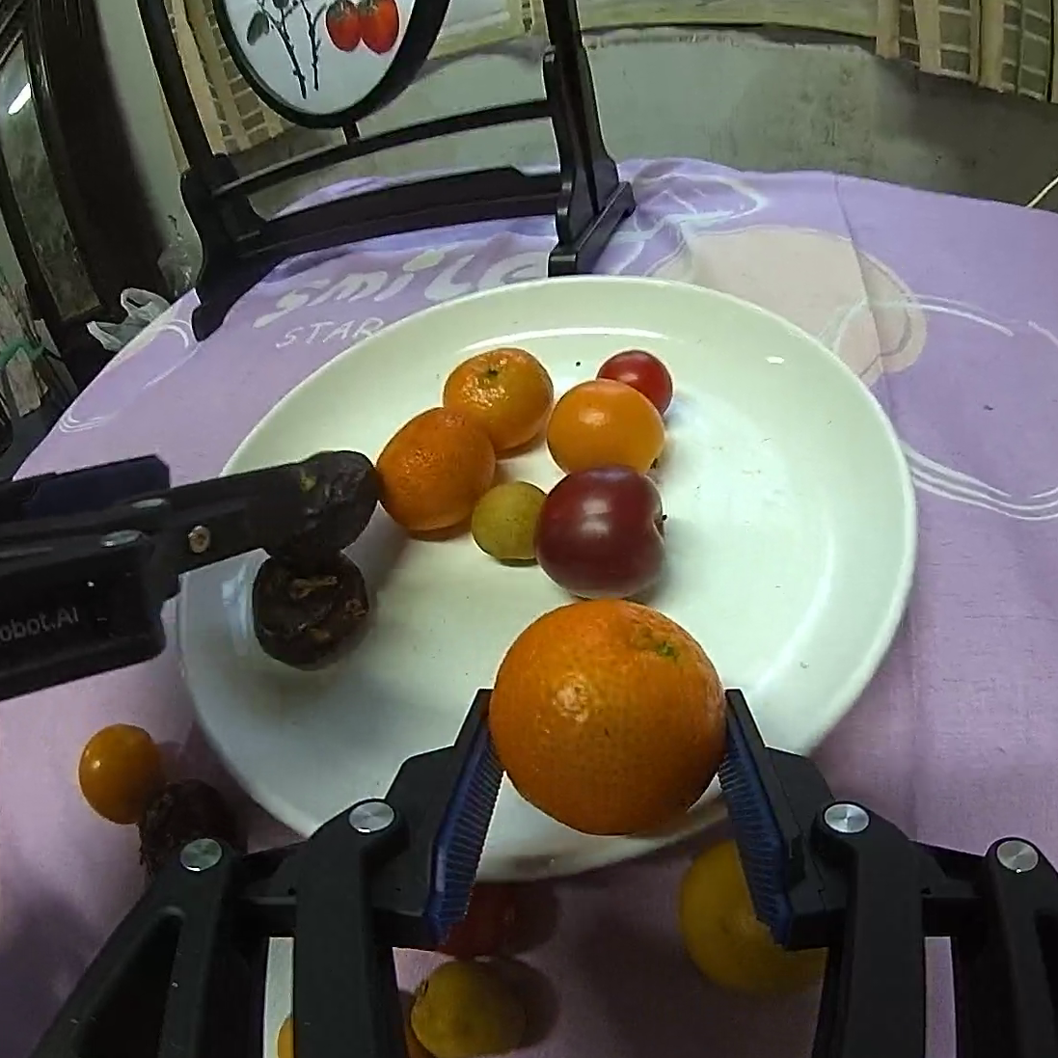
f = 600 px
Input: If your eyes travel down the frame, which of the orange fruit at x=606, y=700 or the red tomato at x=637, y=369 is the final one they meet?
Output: the orange fruit
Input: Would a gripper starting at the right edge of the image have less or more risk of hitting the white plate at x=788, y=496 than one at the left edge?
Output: more
